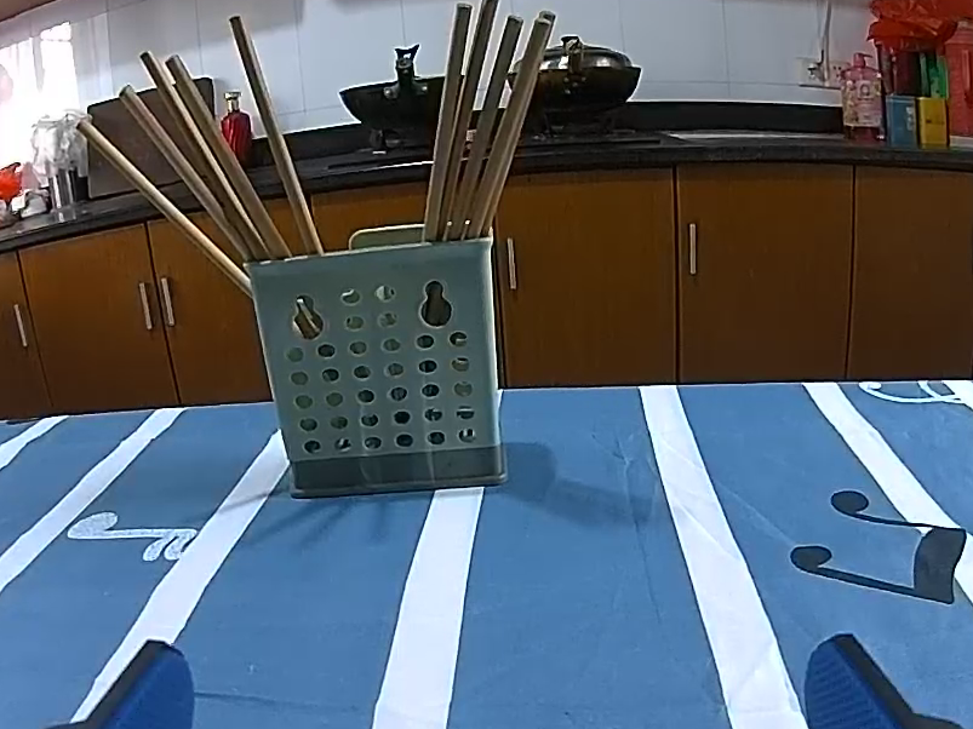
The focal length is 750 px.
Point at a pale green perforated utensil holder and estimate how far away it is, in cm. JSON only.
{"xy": [379, 338], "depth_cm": 39.2}
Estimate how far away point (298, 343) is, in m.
0.391
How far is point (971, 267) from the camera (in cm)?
148.3
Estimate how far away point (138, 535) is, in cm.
39.6
